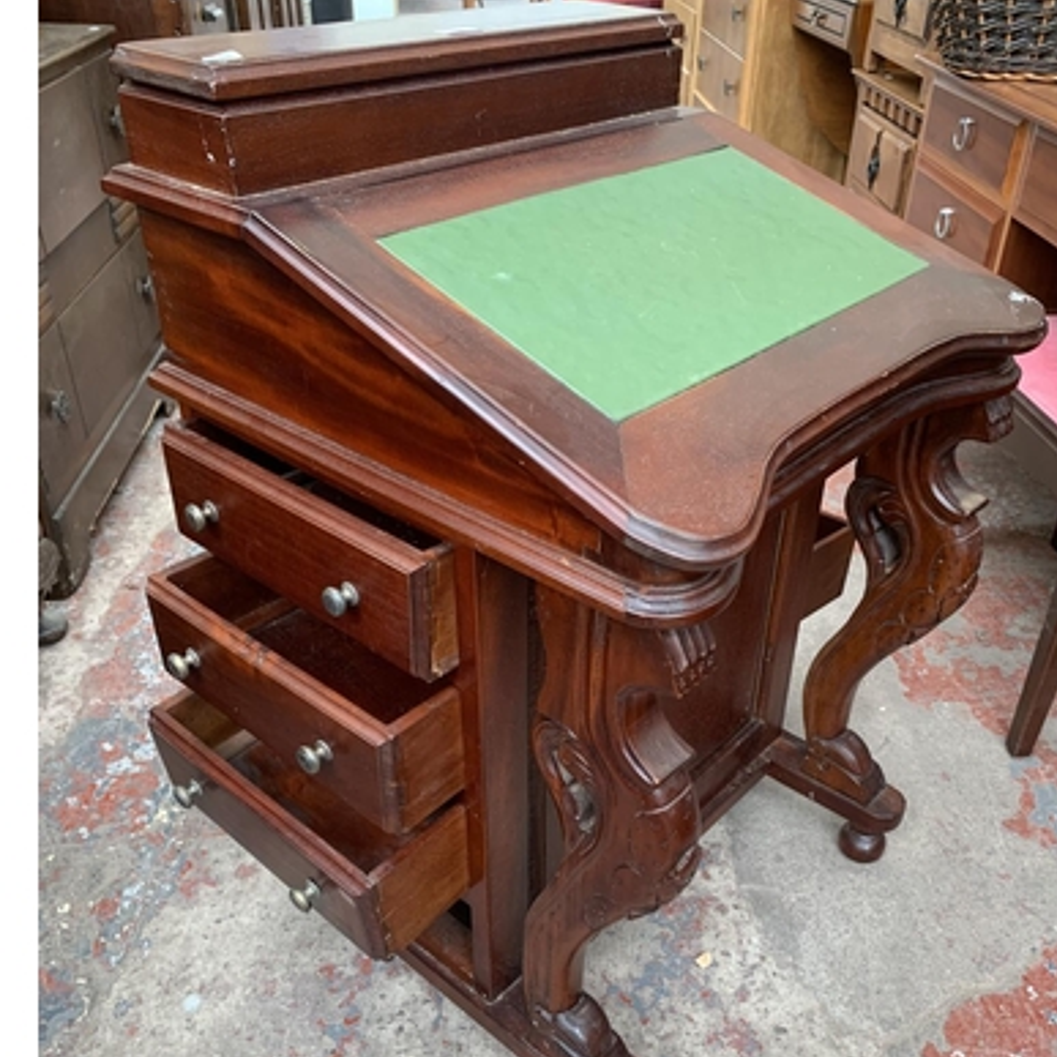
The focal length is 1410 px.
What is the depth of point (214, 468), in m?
1.105
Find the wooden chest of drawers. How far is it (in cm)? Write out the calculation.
Pixel: (83, 299)
Opposite edges: (77, 583), (83, 25)
Size in pixels = sqrt((83 - 77)**2 + (583 - 25)**2) = 558 px
Real size ~ 80.7 cm
Depth = focal length * real size / size in pixels = 1410 * 80.7 / 558 = 203.9 cm
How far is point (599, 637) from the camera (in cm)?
96.2
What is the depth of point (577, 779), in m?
1.067
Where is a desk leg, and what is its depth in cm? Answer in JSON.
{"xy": [607, 834], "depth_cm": 105.5}
